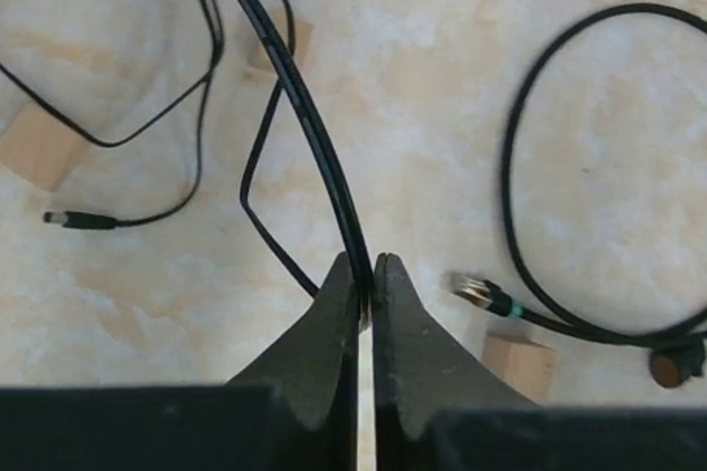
is the small wooden block at [37, 149] thinner than 0.05 m across
Answer yes or no.

yes

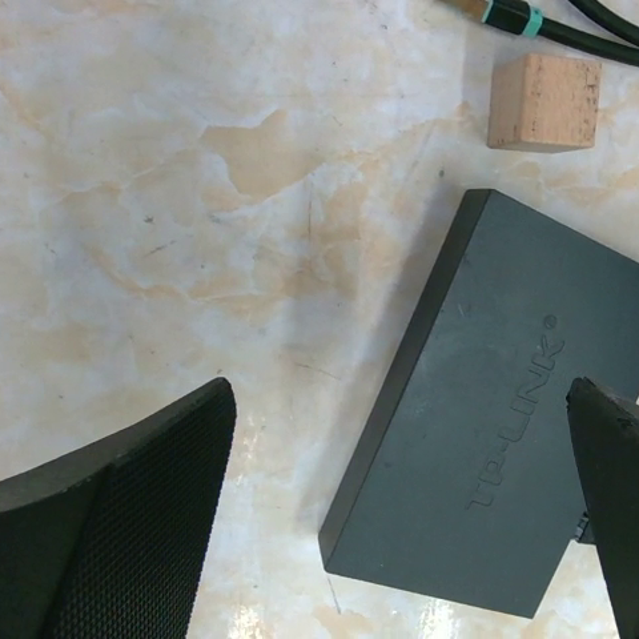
is the wooden block at [547, 85] thinner than 0.078 m across
Answer yes or no.

yes

